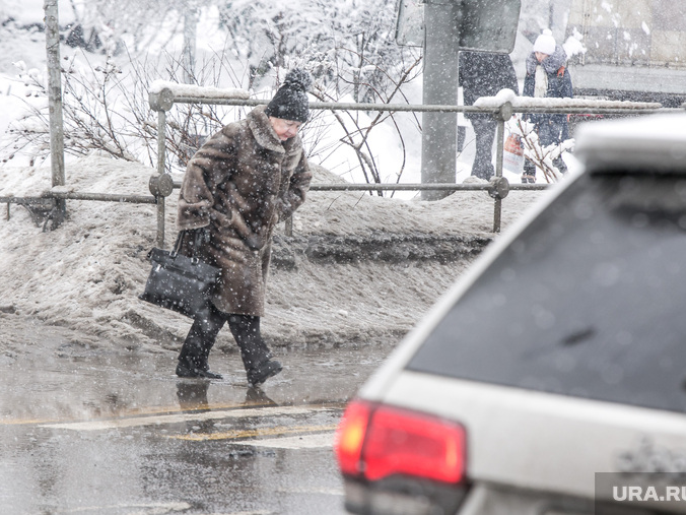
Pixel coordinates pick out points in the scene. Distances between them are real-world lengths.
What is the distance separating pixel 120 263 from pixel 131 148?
29.1 ft

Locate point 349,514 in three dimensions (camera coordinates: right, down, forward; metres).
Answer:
(0.01, 0.45, 3.61)

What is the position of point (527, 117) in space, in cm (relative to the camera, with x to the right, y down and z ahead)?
(226, -172, 2520)

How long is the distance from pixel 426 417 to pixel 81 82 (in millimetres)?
14454

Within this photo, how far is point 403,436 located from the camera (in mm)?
3423

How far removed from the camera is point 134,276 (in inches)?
538

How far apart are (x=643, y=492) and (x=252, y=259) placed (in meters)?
8.06

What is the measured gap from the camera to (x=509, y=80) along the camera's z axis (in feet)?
82.2

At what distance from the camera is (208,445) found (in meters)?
8.52

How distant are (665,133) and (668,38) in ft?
117

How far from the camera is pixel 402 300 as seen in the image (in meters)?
15.8

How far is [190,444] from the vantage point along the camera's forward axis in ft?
27.9

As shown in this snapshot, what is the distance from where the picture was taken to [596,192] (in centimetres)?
352

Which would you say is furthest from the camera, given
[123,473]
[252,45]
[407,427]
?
[252,45]

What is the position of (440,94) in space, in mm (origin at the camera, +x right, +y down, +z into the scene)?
(858, -1423, 18007)

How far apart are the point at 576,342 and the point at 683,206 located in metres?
0.31

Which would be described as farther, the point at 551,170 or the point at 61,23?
the point at 61,23

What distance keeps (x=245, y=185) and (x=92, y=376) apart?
4.33 ft

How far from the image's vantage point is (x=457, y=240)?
1707cm

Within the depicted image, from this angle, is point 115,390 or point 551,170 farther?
point 551,170

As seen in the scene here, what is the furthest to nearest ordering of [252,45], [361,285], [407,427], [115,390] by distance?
[252,45], [361,285], [115,390], [407,427]

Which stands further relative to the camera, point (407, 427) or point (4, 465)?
point (4, 465)

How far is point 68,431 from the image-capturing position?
8.74m
